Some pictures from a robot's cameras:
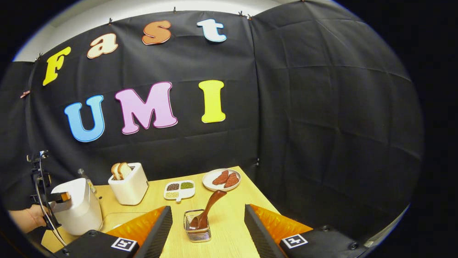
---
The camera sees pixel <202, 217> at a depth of 35 cm.
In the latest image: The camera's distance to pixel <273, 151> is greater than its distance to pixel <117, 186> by 54 cm.
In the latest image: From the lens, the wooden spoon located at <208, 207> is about 36 cm away.
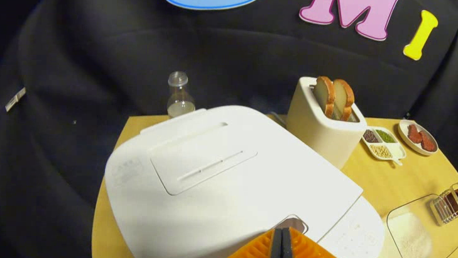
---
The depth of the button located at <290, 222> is 15 cm.
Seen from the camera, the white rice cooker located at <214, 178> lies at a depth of 19 cm.
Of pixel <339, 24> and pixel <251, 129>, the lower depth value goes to pixel <251, 129>.
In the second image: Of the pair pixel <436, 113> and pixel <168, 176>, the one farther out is pixel <436, 113>.
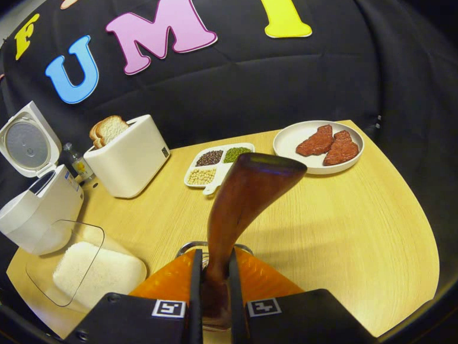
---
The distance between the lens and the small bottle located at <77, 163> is 57 cm.
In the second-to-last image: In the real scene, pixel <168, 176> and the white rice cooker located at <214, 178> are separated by 5 cm, point to point.
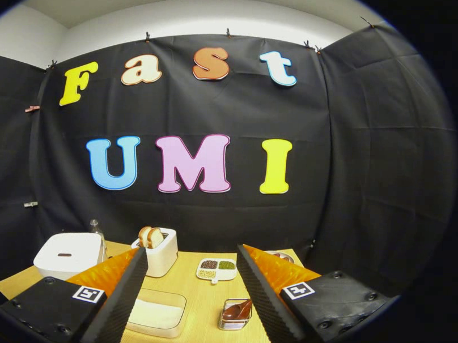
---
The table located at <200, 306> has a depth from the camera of 42 cm.
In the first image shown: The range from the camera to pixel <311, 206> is 69 cm.
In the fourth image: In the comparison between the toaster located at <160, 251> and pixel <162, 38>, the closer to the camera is the toaster located at <160, 251>.
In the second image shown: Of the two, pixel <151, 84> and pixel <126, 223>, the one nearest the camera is pixel <126, 223>.
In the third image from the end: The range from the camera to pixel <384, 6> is 37 cm.
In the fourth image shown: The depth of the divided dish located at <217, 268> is 64 cm.
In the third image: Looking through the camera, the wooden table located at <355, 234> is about 20 cm away.
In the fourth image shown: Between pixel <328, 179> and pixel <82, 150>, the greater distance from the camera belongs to pixel <328, 179>.
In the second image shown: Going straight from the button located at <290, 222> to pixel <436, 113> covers 106 cm.
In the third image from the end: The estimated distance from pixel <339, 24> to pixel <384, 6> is 19 cm.
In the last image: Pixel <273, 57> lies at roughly 90 cm from the camera.
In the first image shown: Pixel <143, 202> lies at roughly 53 cm from the camera.
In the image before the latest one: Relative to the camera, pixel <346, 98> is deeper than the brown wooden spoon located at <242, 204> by 45 cm.
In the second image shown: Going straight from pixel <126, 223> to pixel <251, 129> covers 19 cm.
